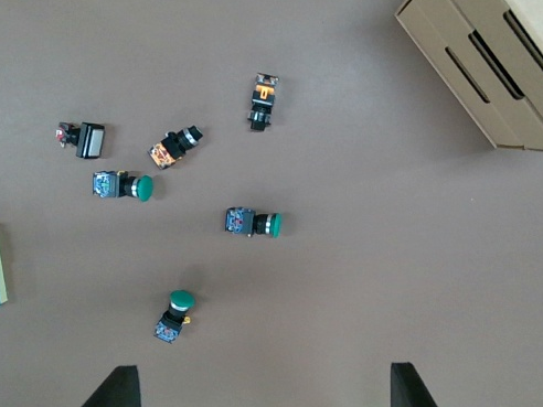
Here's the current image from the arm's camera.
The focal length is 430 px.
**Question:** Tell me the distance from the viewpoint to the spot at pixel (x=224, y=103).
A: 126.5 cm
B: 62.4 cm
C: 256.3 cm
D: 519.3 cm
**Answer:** B: 62.4 cm

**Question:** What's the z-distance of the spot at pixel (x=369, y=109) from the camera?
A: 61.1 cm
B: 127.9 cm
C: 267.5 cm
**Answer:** A: 61.1 cm

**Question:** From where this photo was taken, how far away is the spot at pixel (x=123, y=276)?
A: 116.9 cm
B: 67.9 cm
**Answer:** B: 67.9 cm

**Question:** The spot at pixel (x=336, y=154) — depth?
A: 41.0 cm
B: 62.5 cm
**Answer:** B: 62.5 cm

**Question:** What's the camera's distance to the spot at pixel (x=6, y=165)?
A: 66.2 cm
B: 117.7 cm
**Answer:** A: 66.2 cm

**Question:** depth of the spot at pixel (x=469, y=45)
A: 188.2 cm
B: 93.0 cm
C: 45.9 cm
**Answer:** C: 45.9 cm

